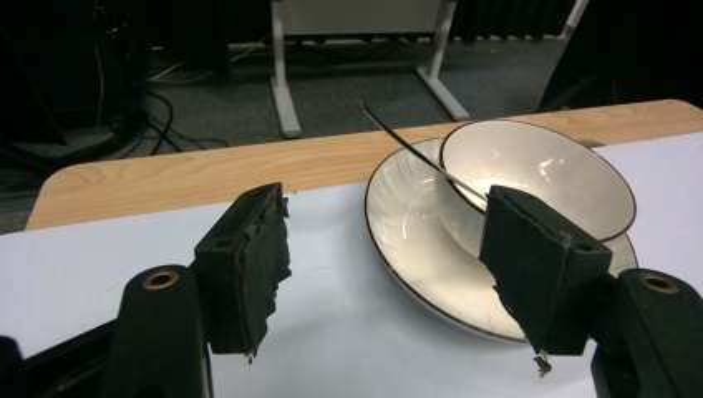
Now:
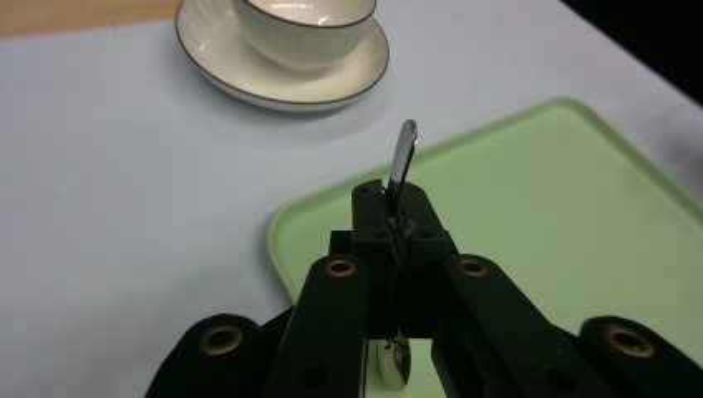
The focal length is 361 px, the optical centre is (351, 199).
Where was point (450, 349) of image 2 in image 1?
on the gripper
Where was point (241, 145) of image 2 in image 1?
[429, 379]
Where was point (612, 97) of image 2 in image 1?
out of view
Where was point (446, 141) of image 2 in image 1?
out of view
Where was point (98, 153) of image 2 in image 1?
[256, 373]
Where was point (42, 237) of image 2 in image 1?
out of view
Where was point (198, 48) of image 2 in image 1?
[383, 231]
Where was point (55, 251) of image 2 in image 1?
out of view
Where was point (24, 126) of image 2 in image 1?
hidden
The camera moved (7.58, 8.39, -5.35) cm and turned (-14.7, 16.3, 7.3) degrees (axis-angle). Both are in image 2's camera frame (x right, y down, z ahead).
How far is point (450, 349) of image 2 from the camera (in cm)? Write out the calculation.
Same point in image 1: it moves with the camera, so can't triangulate
Estimated depth: about 7.3 cm
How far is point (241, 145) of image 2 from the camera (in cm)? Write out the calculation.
Same point in image 1: (429, 379)
Lens distortion: small
With the camera's turn undone = (429, 379) rotated by (14.7, -16.3, -7.3) degrees = (337, 268)
Disparity in y = 268 - 145 = 123 px
Pixels from centre = 268 - 199 = 69 px
Depth = (focal length * move down - pixels from centre * move ahead) / disparity = (361 * 8.39 - 69 * (-5.35)) / 123 = (3028.79 - (-369.15)) / 123 = 3397.94 / 123 = 27.6 cm
